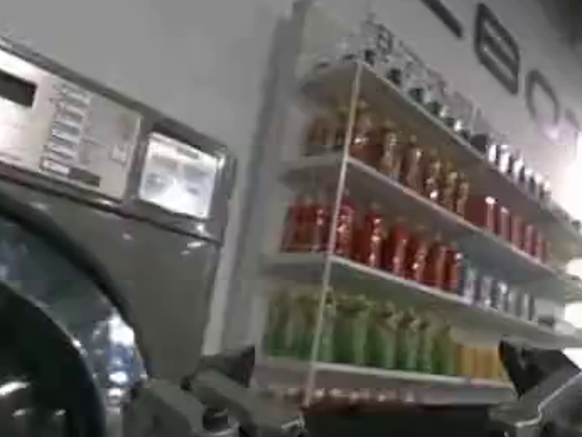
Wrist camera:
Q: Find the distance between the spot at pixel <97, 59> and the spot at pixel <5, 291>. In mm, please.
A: 1224 mm
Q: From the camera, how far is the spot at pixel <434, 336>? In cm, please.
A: 229.3 cm, roughly.
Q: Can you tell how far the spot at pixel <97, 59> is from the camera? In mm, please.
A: Approximately 1663 mm.
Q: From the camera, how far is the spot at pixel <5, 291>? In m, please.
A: I'd say 0.589 m.
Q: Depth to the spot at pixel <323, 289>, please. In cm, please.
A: Somewhere near 174.2 cm.
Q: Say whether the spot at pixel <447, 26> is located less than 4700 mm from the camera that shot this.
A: Yes
